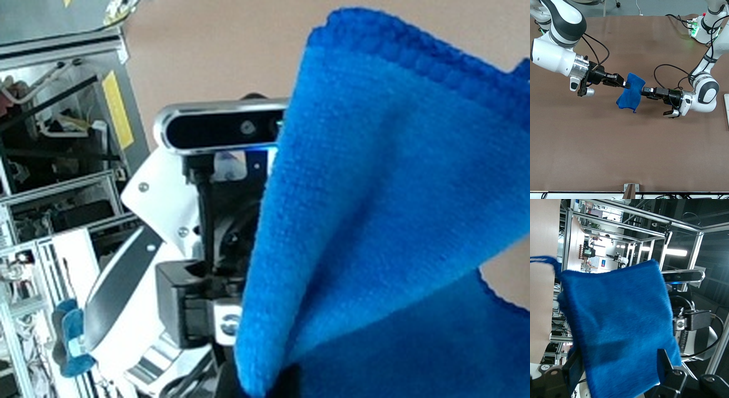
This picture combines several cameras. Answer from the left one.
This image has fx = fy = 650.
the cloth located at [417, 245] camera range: 17 centimetres
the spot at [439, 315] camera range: 19 centimetres
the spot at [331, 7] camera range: 67 centimetres
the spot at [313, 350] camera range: 18 centimetres
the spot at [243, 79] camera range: 89 centimetres
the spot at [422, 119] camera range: 17 centimetres
